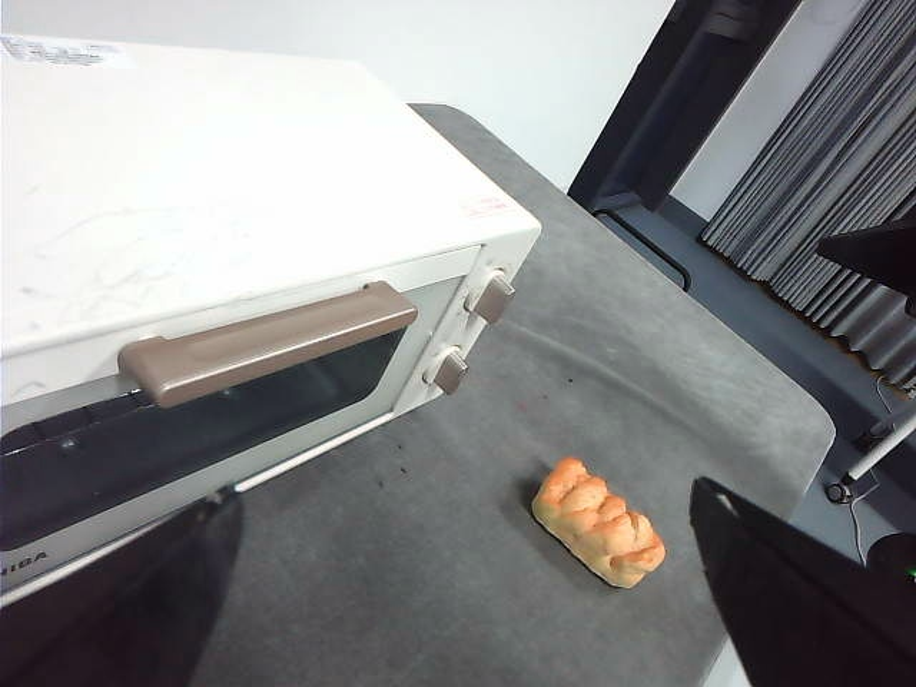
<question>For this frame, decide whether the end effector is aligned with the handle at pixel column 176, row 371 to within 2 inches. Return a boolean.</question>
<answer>False</answer>
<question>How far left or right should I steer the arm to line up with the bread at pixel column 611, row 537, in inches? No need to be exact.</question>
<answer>Looks like 4 inches to the right.</answer>
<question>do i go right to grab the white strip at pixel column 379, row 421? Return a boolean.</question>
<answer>False</answer>
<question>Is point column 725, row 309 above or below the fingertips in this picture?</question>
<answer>In the picture, point column 725, row 309 is above the fingertips.</answer>
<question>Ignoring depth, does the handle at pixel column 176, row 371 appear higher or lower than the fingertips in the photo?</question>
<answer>The handle at pixel column 176, row 371 is higher in the photo.</answer>
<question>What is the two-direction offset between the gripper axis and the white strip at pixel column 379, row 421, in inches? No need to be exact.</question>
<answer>It's 3 inches to the left and 6 inches down.</answer>
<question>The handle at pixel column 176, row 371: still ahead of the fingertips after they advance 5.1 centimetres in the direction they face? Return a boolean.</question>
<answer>True</answer>
